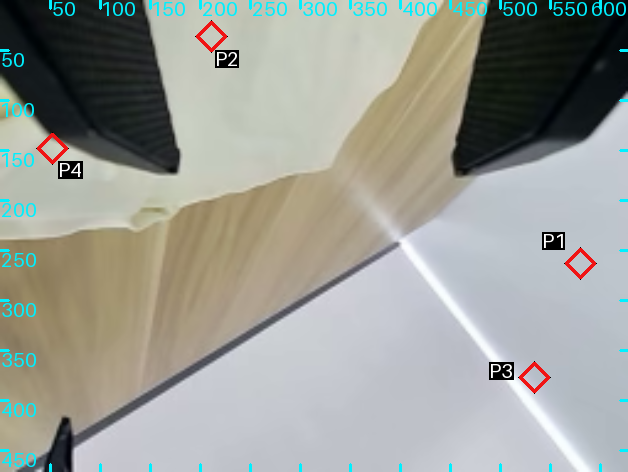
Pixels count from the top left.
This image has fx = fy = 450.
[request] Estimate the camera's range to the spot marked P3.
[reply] approx. 84.6 centimetres
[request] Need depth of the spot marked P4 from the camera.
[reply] approx. 21.5 centimetres
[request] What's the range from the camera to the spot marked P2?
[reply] approx. 21.4 centimetres
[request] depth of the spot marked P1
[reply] approx. 72.9 centimetres
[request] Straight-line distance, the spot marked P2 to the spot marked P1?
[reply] approx. 72.1 centimetres
